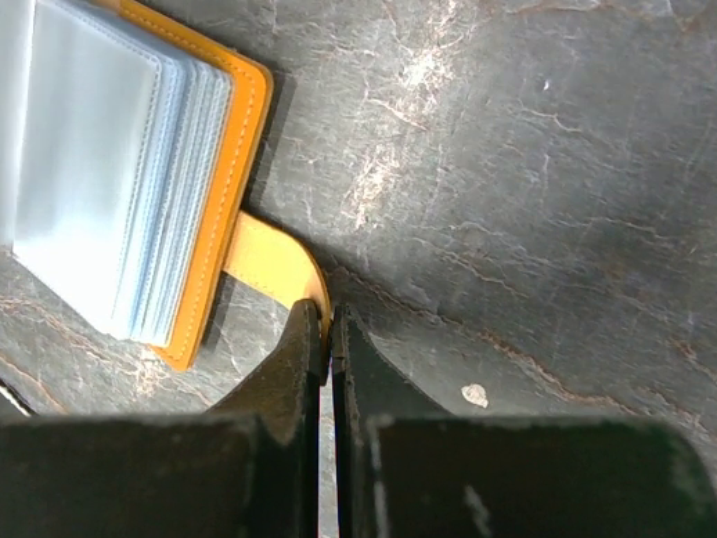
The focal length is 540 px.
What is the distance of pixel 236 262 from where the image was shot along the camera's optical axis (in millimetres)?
162

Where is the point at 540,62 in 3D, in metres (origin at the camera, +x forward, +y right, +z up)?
(0.113, 0.038, 0.043)

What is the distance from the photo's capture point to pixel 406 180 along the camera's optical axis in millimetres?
134

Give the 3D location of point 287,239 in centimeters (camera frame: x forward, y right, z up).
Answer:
(15.2, -2.0, 0.8)

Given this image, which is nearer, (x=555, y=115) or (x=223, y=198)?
(x=555, y=115)

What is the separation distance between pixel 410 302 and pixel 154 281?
0.077 meters

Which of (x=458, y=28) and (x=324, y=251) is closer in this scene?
(x=458, y=28)

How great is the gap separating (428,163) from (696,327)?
0.220 feet

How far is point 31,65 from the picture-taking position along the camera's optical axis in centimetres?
15.3

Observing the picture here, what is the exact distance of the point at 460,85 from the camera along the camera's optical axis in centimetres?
12.1

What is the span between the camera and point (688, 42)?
0.101 m

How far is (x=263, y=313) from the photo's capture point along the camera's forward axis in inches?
6.60

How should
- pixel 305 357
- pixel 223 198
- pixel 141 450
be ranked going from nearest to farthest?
pixel 141 450 → pixel 305 357 → pixel 223 198

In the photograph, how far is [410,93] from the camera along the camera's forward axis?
5.00 inches

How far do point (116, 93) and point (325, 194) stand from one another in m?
0.063

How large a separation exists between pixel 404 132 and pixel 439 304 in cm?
4.4

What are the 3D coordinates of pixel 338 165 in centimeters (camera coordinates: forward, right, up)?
(14.1, -0.5, 2.7)

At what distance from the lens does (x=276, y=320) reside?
0.545 feet

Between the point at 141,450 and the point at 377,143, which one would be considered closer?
the point at 141,450

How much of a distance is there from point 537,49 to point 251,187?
8.4 centimetres

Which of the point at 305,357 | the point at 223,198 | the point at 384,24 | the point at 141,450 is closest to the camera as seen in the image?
the point at 141,450

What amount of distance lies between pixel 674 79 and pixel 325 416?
9.1 cm

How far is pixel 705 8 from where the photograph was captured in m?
0.099
